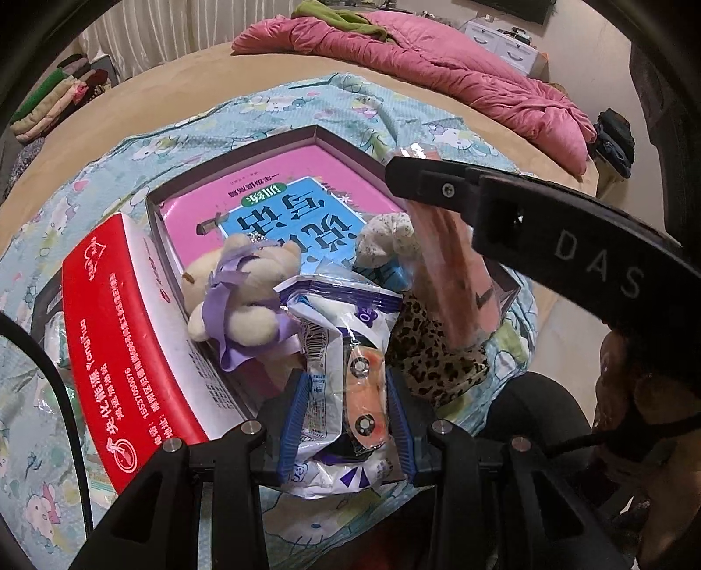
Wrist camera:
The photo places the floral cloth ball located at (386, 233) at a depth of 6.5 inches.
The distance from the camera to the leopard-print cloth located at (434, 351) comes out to 6.2 inches.
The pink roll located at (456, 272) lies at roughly 4.1 inches from the camera.
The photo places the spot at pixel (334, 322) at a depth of 4.6 inches.
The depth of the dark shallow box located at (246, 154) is 10.2 inches.
